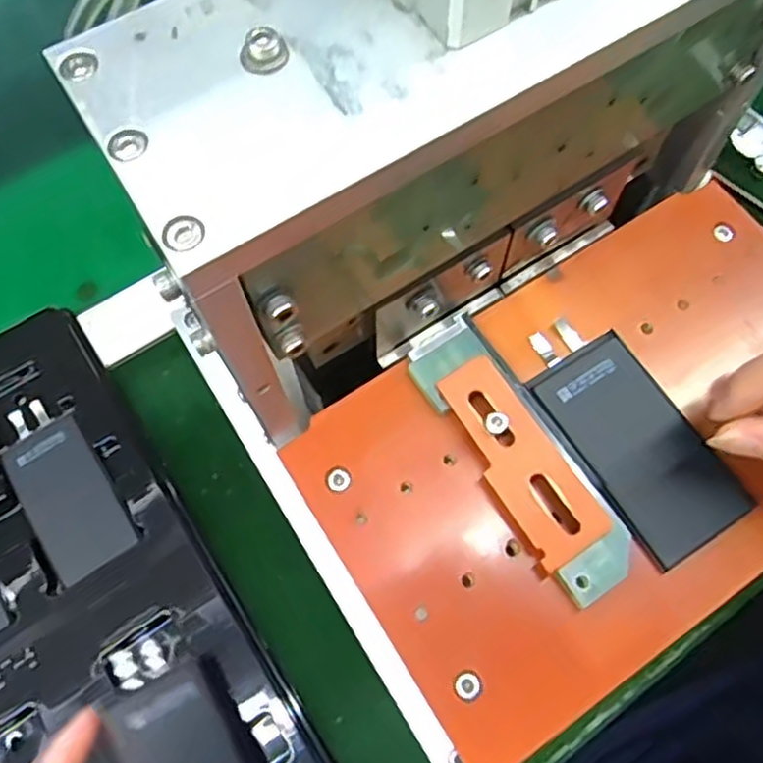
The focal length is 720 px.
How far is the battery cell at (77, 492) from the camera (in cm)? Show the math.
Opposite edges: (28, 432), (100, 569)
Actual size ≈ 8.1 cm
Size in the image = √((100 - 28)² + (569 - 432)²) = 155 px
Depth = focal length × actual size / size in the image = 720 × 8.1 / 155 = 37.6 cm
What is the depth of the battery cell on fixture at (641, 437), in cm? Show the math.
Opposite edges: (573, 355), (713, 540)
Actual size ≈ 9.0 cm
Size in the image = √((713 - 573)² + (540 - 355)²) = 232 px
Depth = focal length × actual size / size in the image = 720 × 9.0 / 232 = 27.9 cm
